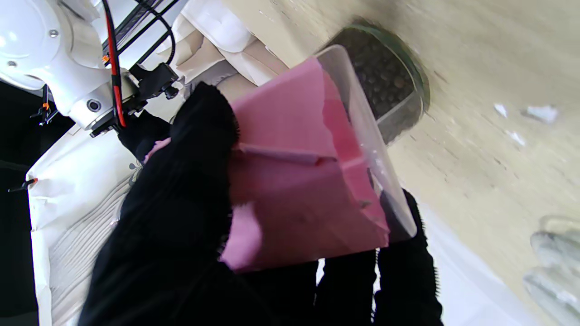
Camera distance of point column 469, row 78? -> 166 millimeters
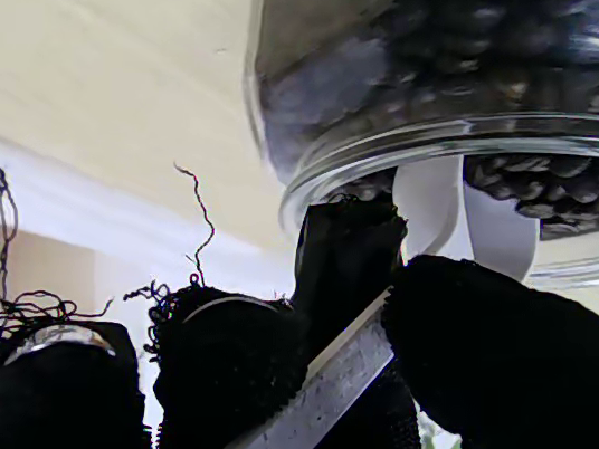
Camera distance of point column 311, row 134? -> 135 millimeters
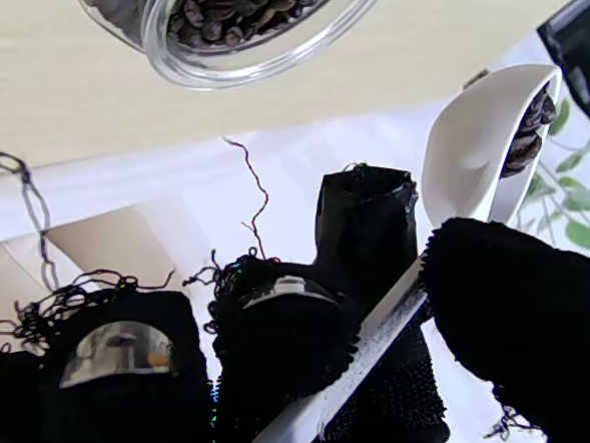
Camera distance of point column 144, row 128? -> 529 millimeters
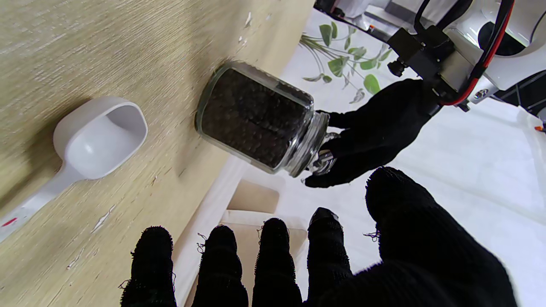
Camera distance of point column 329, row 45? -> 1011 millimeters
